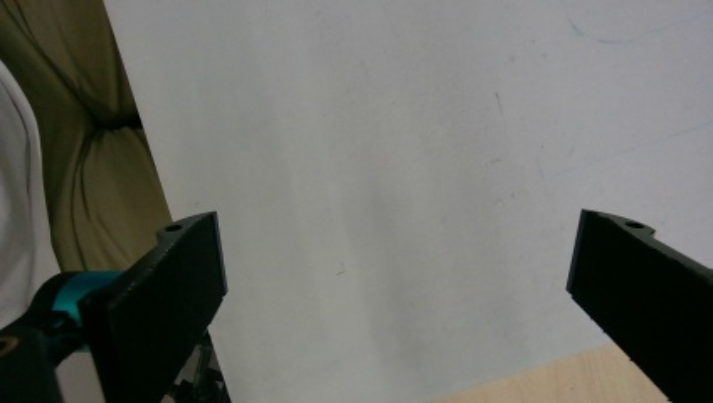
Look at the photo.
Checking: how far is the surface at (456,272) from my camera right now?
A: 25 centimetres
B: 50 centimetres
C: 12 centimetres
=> A
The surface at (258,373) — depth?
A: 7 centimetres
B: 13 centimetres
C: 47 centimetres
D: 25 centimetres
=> D
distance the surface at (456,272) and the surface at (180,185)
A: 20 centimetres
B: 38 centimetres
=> A
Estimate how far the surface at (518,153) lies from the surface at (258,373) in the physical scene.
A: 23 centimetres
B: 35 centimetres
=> A
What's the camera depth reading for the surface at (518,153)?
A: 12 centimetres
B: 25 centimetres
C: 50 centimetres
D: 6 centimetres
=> B
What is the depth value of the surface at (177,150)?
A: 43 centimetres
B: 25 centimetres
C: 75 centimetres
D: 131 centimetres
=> B
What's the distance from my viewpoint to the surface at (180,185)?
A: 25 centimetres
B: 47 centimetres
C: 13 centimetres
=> A
